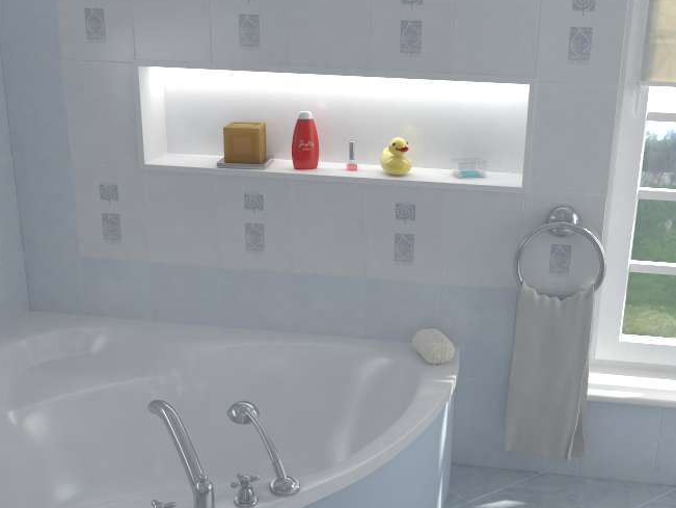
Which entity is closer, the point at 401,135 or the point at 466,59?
the point at 466,59

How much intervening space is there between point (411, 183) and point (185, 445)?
1.20 meters

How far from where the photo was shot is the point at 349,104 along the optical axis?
311cm

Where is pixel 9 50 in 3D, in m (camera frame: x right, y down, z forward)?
(-1.06, -0.66, 3.11)

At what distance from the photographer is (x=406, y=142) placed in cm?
298

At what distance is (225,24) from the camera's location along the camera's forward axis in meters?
2.93

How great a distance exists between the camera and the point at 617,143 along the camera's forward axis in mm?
2978

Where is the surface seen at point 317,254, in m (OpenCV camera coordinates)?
(-0.07, 0.00, 3.09)

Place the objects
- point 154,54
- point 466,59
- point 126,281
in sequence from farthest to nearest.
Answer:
point 126,281 > point 154,54 > point 466,59

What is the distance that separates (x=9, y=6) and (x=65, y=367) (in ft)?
3.86

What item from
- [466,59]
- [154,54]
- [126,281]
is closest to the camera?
[466,59]

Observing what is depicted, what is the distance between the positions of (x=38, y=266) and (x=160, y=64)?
0.87m

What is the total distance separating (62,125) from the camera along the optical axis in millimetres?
3147

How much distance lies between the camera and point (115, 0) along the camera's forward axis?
9.79 ft

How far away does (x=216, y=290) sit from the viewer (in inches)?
126

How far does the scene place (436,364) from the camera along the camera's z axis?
2941 millimetres

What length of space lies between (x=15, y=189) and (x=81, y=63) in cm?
51

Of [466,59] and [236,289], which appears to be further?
[236,289]

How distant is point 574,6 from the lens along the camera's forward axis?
106 inches

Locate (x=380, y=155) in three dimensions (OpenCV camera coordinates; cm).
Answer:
(15, -33, 314)

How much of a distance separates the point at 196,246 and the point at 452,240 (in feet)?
2.86

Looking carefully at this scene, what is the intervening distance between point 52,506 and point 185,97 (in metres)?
1.41
